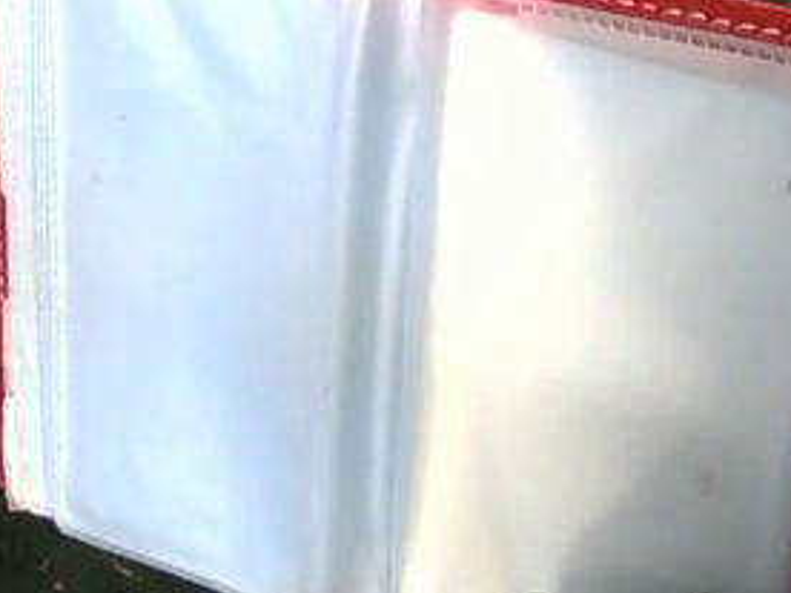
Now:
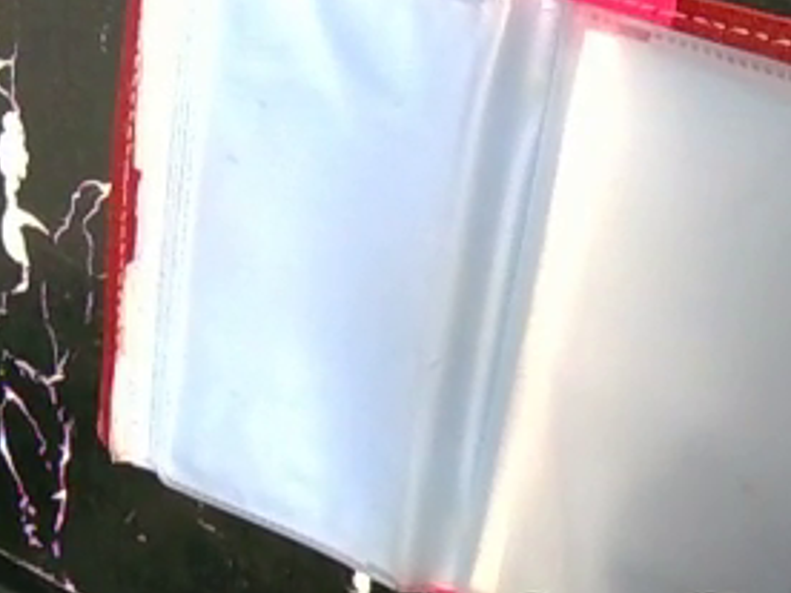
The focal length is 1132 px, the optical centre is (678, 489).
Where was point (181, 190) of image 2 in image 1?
[49, 217]
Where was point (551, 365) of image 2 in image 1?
[452, 384]
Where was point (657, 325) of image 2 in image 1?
[559, 334]
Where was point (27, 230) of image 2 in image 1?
out of view
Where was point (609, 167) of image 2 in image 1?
[492, 163]
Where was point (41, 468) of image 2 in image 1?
out of view
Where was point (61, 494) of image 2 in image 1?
out of view
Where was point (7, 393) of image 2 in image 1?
out of view
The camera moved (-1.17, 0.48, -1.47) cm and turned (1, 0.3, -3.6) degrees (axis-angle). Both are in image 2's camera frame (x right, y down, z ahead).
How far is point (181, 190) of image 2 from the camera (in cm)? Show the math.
Same point in image 1: (49, 217)
Lens distortion: small
With the camera's turn undone = (49, 217) rotated by (-1, -0.3, 3.6) degrees = (62, 198)
Disparity in x = 62 - 181 = -119 px
Pixels from centre = 62 - 678 = -616 px
Depth = (focal length × move right - pixels from centre × move ahead) / disparity = (1132 × (-1.17) - (-616) × (-1.47)) / (-119) = (-1324.44 - 905.52) / (-119) = -2229.96 / (-119) = 18.7 cm
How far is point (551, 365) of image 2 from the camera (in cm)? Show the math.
Same point in image 1: (452, 384)
Lens distortion: small
With the camera's turn undone = (452, 384) rotated by (-1, -0.3, 3.6) degrees = (453, 390)
Disparity in x = 453 - 551 = -98 px
Pixels from centre = 453 - 678 = -225 px
Depth = (focal length × move right - pixels from centre × move ahead) / disparity = (1132 × (-1.17) - (-225) × (-1.47)) / (-98) = (-1324.44 - 330.75) / (-98) = -1655.19 / (-98) = 16.9 cm
